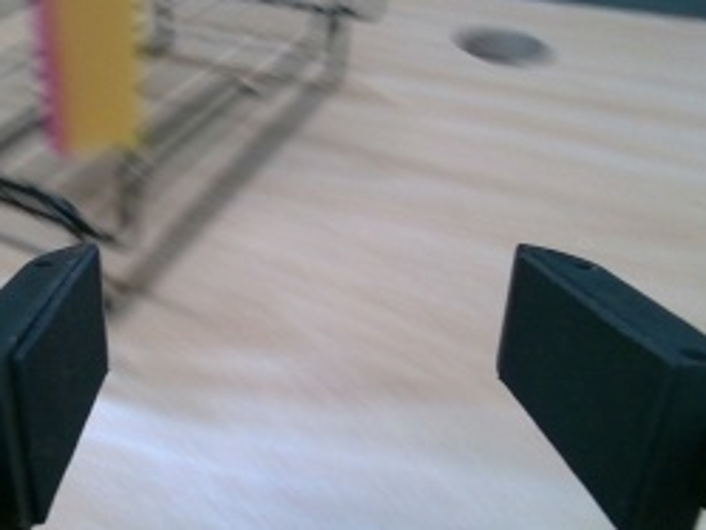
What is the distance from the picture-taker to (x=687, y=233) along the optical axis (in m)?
0.25

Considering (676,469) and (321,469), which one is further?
(321,469)

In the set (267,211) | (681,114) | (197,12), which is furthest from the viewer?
(197,12)

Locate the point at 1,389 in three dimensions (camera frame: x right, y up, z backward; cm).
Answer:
(-3.9, -1.4, -6.4)

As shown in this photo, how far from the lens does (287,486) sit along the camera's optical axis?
5.91 inches

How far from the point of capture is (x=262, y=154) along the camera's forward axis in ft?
0.85

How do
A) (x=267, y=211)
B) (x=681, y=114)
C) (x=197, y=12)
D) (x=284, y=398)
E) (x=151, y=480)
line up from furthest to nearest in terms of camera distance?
(x=197, y=12) → (x=681, y=114) → (x=267, y=211) → (x=284, y=398) → (x=151, y=480)

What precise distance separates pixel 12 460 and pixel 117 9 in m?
0.14

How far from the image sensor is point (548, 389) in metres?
0.10

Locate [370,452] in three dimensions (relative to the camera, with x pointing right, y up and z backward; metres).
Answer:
(0.004, -0.048, -0.160)

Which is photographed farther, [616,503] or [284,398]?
[284,398]

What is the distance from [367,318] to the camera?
0.20 metres

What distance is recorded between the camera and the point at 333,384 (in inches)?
6.89

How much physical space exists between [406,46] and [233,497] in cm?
28.3

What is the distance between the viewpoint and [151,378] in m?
0.17

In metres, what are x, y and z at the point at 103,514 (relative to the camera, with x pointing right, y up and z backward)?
(-0.059, -0.060, -0.138)

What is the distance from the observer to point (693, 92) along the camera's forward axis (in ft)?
1.11

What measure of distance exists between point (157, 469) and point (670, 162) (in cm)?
24.6

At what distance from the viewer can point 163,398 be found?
0.539ft

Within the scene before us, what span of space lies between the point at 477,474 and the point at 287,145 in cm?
16.2

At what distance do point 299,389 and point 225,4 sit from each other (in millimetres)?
304

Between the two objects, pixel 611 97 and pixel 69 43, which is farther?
pixel 611 97

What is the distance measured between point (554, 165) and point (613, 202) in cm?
2.9
